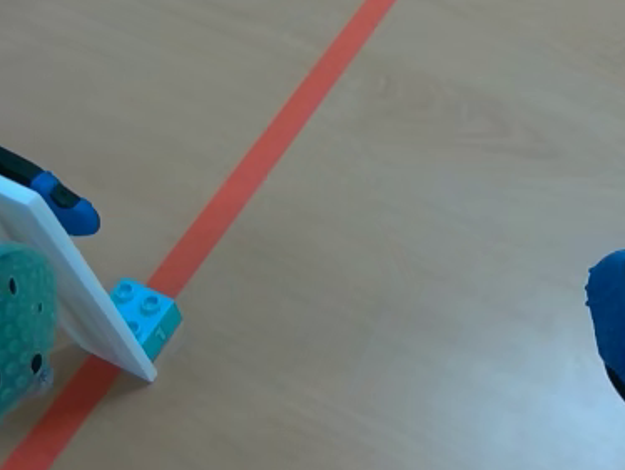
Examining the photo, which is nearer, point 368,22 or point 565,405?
point 565,405

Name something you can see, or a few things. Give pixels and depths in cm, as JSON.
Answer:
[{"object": "leaf card", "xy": [24, 229], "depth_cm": 25.4}]

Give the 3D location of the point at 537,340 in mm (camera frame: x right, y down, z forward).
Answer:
(119, 56, 336)

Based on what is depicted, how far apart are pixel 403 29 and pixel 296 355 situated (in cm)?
25.6

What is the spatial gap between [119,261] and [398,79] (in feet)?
0.704

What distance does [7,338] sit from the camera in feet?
0.365

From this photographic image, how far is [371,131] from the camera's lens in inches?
16.53

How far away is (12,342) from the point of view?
113 mm

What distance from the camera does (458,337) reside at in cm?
34.1

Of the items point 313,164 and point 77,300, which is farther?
point 313,164

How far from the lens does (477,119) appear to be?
16.51 inches

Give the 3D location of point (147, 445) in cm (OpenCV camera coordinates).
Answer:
(-8.0, 10.3, 32.4)

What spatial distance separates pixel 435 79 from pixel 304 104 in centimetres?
9.0

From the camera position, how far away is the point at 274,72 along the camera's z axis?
0.454 m

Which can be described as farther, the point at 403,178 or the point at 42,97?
the point at 42,97

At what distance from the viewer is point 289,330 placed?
13.81 inches

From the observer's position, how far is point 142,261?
0.380 meters
